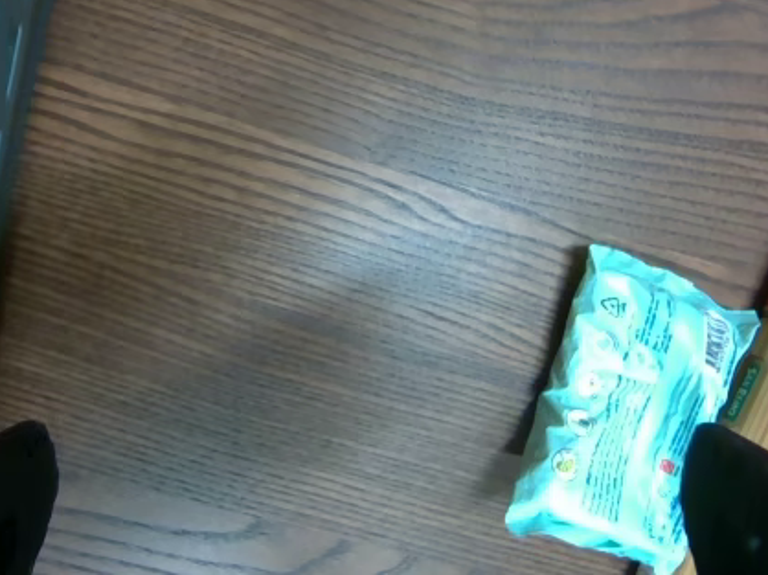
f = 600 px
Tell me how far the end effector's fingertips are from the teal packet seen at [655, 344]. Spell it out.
Eight inches
